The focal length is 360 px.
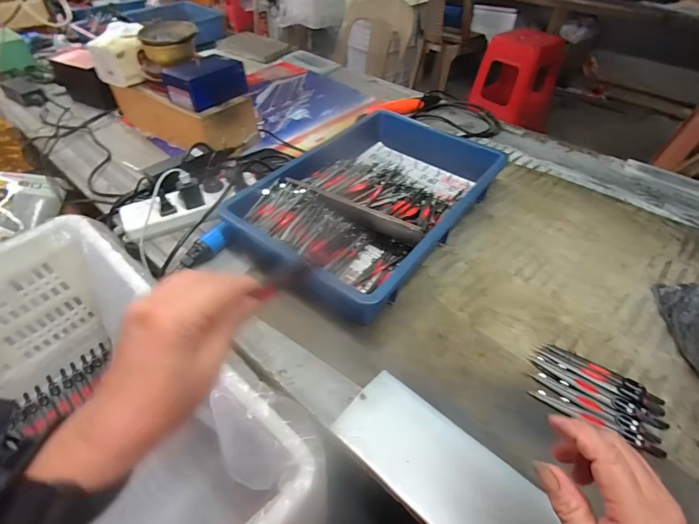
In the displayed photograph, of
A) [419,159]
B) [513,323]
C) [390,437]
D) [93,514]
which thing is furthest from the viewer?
[419,159]

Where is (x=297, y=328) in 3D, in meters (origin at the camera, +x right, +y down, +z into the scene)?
(-0.069, 0.088, 0.475)

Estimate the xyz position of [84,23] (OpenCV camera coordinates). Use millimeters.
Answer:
(-868, -779, 1171)

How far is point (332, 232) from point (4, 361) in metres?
0.50

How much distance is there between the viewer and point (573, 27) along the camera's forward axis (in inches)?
85.01

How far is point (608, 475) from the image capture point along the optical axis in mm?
208

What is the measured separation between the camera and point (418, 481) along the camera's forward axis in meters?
0.36

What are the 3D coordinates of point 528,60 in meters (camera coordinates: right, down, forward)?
(0.889, -1.003, 1.781)

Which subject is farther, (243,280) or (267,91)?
(267,91)

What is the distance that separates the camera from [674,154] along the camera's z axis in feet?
4.94

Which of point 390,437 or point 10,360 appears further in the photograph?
point 10,360

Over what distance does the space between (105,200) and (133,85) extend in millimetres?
292

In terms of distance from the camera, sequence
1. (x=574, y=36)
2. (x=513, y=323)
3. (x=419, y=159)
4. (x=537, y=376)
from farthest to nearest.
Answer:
(x=574, y=36) → (x=419, y=159) → (x=513, y=323) → (x=537, y=376)

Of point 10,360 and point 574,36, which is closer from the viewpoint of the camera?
point 10,360

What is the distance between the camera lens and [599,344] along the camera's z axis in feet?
1.54

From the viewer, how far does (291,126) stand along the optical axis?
2.868ft

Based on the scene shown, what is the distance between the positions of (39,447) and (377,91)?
3.293 ft

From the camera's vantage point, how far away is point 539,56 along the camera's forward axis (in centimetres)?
174.4

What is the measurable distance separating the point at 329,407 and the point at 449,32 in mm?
2455

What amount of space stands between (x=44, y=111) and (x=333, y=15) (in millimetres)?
2094

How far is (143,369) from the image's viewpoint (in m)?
0.18

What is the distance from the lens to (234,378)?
0.33 m

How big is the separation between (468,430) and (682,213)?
61.6cm
